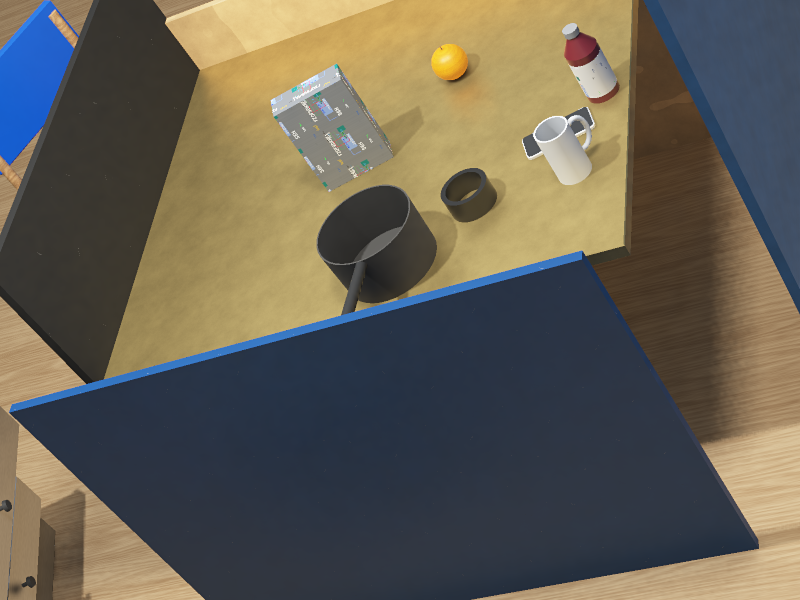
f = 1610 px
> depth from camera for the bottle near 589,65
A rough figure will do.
3.0 metres
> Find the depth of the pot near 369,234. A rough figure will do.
3.1 metres
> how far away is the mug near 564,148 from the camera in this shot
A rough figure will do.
2.9 metres
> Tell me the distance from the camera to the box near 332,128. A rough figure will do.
3.2 metres
